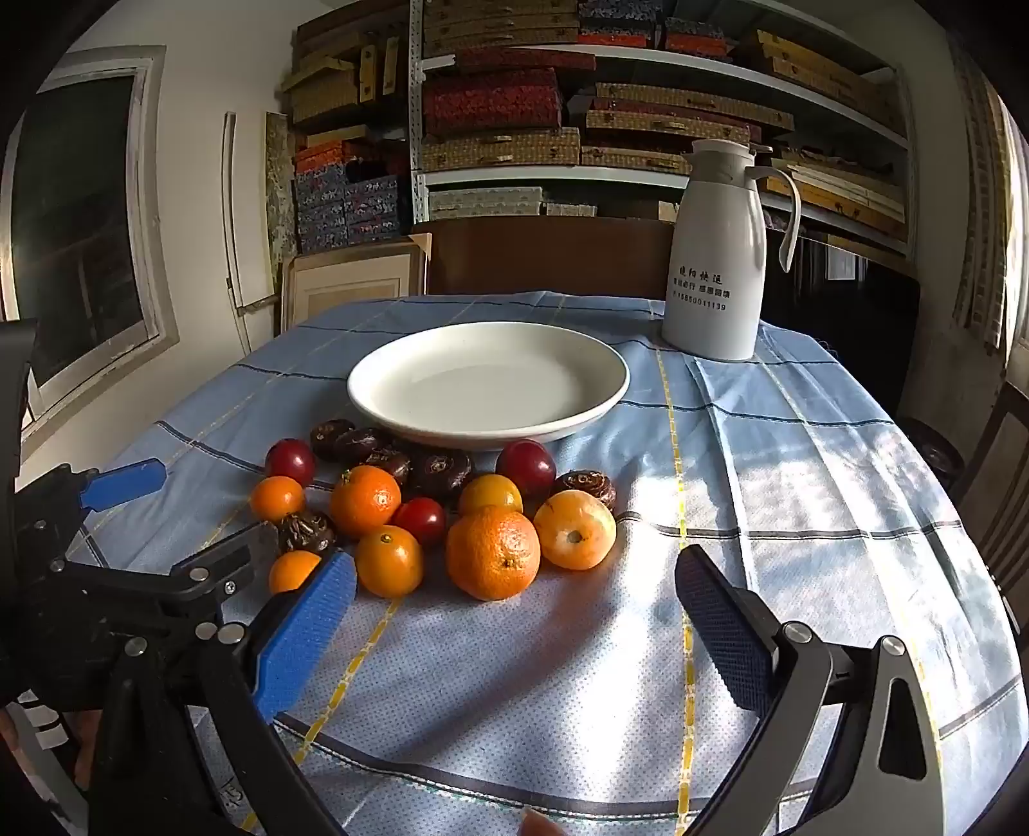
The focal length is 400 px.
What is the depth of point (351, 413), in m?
0.356
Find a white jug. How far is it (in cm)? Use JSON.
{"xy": [716, 271], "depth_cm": 41.0}
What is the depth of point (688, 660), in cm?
15.1
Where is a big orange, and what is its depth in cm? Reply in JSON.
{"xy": [491, 546], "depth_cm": 17.3}
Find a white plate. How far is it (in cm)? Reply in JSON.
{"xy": [476, 384], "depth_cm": 38.1}
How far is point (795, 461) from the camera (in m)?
0.276
